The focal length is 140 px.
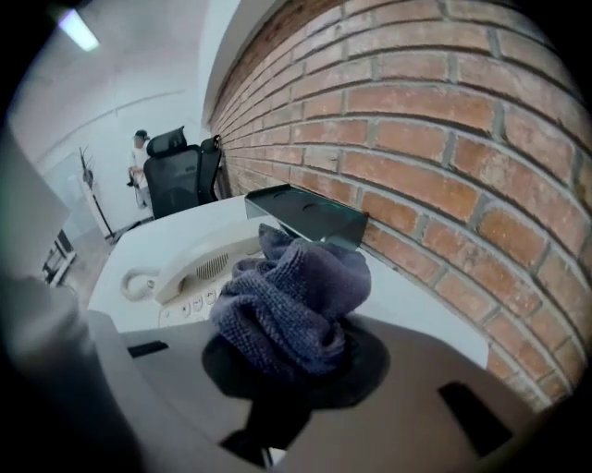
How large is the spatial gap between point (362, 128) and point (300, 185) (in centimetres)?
22.8

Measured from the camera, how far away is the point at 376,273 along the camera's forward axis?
23.0 centimetres

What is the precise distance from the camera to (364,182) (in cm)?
23.3

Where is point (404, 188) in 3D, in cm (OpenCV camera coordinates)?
(16.4, -7.3, 17.9)

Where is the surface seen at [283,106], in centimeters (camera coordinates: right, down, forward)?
(-4.4, -38.3, 32.3)

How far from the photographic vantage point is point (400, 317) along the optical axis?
16.3cm

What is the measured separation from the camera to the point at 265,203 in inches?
11.56

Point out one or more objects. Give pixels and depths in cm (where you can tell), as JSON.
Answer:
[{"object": "telephone", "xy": [195, 271], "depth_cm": 14.6}, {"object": "cloth", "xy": [291, 300]}]

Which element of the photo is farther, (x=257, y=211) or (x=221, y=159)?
(x=221, y=159)

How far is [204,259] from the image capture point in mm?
147

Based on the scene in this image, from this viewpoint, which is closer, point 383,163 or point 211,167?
point 383,163

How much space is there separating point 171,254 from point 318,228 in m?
0.321

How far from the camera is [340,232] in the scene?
0.209m

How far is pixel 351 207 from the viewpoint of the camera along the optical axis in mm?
276

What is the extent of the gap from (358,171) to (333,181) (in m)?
0.067

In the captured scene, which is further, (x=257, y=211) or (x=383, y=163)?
(x=257, y=211)

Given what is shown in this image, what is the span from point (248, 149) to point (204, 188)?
83.8cm

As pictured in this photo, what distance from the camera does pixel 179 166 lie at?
71.6 centimetres
